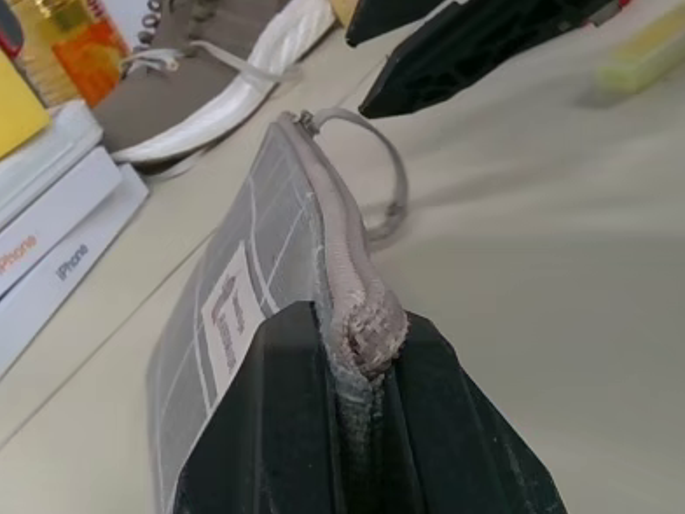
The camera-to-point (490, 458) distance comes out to 66 mm.
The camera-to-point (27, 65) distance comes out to 595 mm.
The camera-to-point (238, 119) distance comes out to 490 mm.
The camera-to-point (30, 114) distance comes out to 378 mm.
